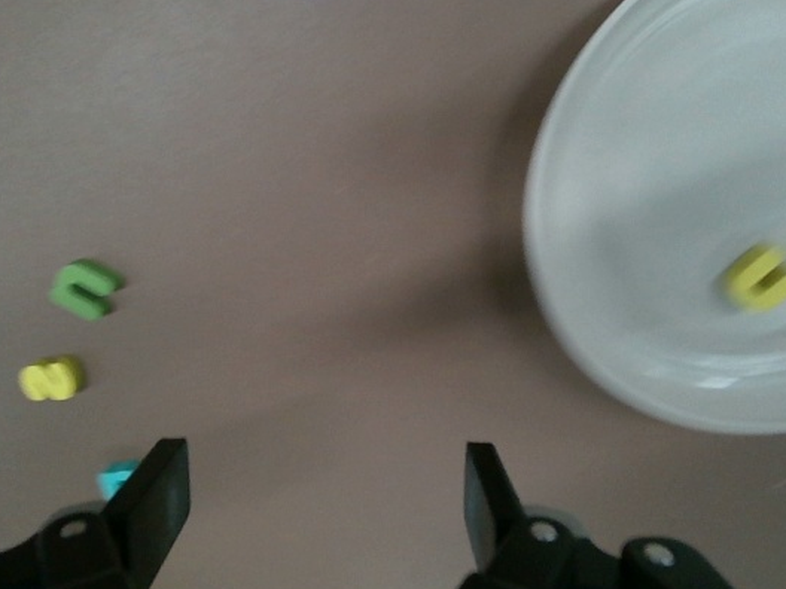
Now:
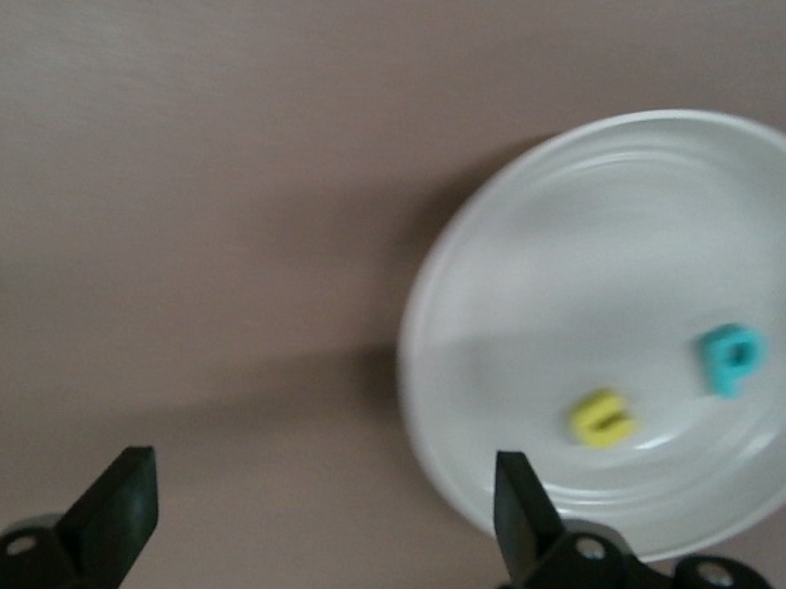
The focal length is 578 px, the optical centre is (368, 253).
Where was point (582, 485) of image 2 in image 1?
[753, 352]
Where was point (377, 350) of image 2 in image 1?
[502, 256]
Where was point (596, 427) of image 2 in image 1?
[757, 289]
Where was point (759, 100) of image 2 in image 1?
out of view
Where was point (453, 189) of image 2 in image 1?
[544, 72]
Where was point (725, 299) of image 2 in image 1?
out of view
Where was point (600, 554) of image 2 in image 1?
on the gripper
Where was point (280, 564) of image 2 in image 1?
[453, 482]
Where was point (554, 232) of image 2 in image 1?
[666, 88]
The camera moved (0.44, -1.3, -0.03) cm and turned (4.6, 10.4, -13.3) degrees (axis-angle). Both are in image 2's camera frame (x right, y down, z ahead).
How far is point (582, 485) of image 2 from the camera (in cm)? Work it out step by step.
In image 1: (753, 352)
Lens distortion: small
Without the rotation = (753, 352) rotated by (-4.6, -10.4, 13.3) degrees = (589, 458)
Parallax in y = 458 - 485 = -27 px
Pixels from centre = 458 - 253 = 205 px
Depth = (focal length * move down - pixels from centre * move ahead) / parallax = (578 * (-1.3) - 205 * (-0.03)) / (-27) = (-751.4 - (-6.15)) / (-27) = -745.25 / (-27) = 27.6 cm
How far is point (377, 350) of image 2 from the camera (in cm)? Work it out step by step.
In image 1: (502, 256)
Lens distortion: small
Without the rotation = (502, 256) rotated by (-4.6, -10.4, 13.3) degrees = (387, 320)
Parallax in y = 320 - 350 = -30 px
Pixels from centre = 320 - 253 = 67 px
Depth = (focal length * move down - pixels from centre * move ahead) / parallax = (578 * (-1.3) - 67 * (-0.03)) / (-30) = (-751.4 - (-2.01)) / (-30) = -749.39 / (-30) = 25.0 cm
